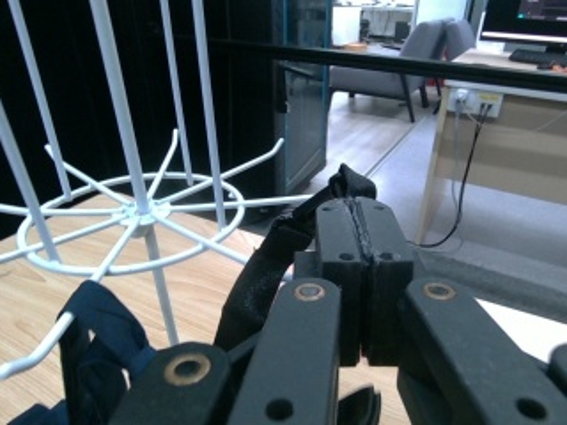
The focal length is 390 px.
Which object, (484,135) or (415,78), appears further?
(415,78)

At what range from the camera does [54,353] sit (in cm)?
37.5

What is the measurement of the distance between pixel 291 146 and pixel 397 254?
1702 millimetres

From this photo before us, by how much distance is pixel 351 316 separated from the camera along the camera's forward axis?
3.26 inches

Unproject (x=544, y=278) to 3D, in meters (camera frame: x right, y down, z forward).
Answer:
(1.024, 0.260, 1.408)

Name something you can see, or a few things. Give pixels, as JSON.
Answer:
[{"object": "black strap", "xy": [256, 284]}]

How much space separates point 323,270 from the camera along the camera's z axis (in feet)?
0.267

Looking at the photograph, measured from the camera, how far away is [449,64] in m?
0.921

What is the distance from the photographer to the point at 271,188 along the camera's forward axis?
1678 mm

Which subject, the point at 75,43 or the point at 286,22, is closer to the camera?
the point at 75,43

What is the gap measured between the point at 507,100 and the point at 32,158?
1.512 metres

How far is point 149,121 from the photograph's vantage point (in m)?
1.466

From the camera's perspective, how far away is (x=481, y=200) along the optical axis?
76.94 inches

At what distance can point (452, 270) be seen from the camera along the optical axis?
1.473 meters

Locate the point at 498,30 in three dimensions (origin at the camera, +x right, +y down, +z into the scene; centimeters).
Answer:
(87.2, -73.6, 147.3)

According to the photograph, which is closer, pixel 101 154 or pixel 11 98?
pixel 11 98

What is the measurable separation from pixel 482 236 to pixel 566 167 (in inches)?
21.08

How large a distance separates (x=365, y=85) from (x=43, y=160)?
7.998 ft
